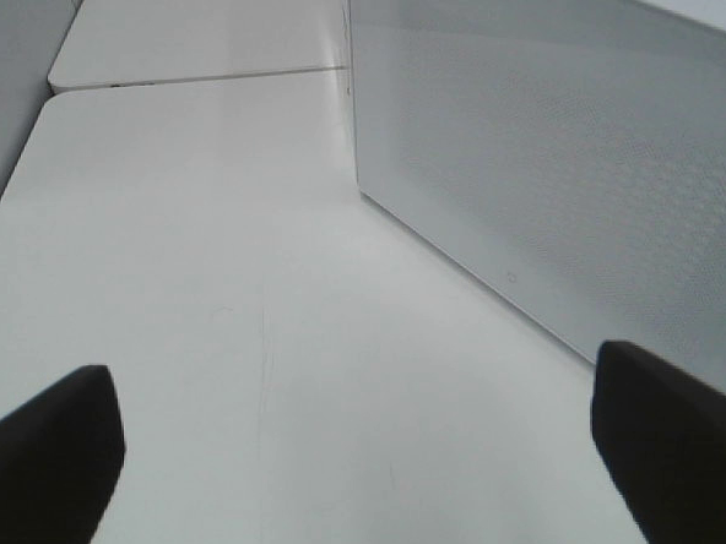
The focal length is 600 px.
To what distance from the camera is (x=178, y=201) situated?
55.8 cm

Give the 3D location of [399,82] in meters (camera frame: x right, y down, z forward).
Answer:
(0.025, -0.132, 0.416)

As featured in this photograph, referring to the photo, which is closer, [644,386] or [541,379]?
[644,386]

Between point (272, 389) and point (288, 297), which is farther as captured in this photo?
point (288, 297)

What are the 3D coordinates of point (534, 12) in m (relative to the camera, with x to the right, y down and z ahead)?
(0.086, -0.131, 0.304)

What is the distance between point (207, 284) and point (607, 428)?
1.347 ft

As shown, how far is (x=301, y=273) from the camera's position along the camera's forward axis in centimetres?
49.5

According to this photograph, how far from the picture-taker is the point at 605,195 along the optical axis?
33.1cm

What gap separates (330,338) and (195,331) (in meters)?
0.103

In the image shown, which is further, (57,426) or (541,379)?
(541,379)

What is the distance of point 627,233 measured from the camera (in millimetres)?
333

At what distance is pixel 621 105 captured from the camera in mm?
295

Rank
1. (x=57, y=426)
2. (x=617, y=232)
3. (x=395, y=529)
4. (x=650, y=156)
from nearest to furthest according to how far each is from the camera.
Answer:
(x=57, y=426)
(x=650, y=156)
(x=617, y=232)
(x=395, y=529)

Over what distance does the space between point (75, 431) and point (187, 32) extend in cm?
76.2

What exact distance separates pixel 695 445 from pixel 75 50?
824mm

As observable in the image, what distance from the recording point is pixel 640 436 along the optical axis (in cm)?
10.7

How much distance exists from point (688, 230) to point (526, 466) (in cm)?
17.4

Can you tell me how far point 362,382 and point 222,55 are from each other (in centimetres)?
48.3

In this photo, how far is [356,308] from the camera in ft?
1.543

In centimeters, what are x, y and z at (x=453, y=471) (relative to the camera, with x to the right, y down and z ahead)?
(5.6, 12.4, 38.5)

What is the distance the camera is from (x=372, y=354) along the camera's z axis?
443 millimetres

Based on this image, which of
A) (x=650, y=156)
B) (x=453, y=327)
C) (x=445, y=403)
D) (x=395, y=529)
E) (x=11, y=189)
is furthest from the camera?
(x=11, y=189)

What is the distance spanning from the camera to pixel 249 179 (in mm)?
575
